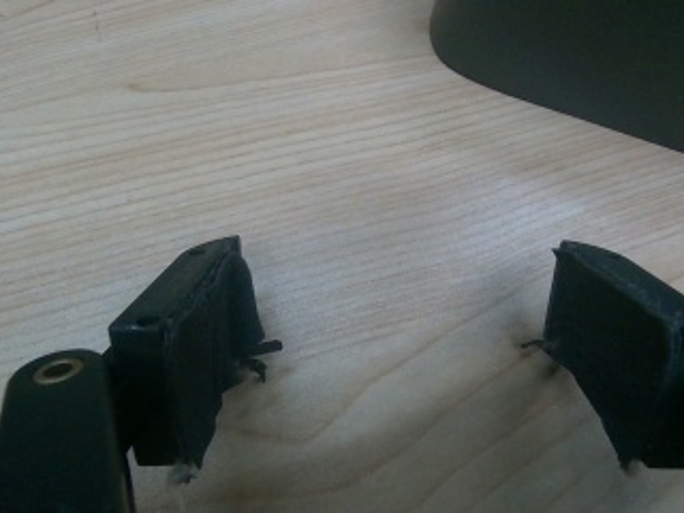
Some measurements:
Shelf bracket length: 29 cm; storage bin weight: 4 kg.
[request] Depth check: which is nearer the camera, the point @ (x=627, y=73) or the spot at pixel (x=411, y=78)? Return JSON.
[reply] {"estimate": "point @ (x=627, y=73)"}
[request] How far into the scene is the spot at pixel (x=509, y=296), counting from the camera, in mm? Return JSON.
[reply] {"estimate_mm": 107}
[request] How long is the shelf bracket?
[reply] The shelf bracket is 29 cm long.
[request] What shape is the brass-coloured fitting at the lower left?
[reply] It is a round ring.
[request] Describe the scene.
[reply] Two black gripper fingers are held open above a pale surface with wood grain. Part of a dark object with a curved edge shows at the top right. The surface between the fingers is empty.
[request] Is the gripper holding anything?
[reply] No, there is nothing between the gripper's fingers.
